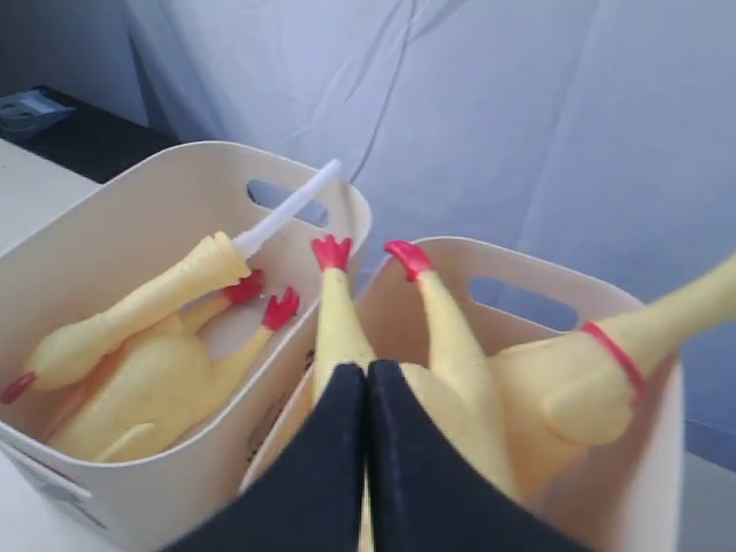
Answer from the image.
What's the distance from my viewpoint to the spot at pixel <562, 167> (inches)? About 19.1 in.
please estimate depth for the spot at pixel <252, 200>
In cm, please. About 47.0 cm.
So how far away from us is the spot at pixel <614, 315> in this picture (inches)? About 13.8 in.
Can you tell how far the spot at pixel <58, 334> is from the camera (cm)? About 35.1 cm.
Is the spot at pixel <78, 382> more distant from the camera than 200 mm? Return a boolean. True
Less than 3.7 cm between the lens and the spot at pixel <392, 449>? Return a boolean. False
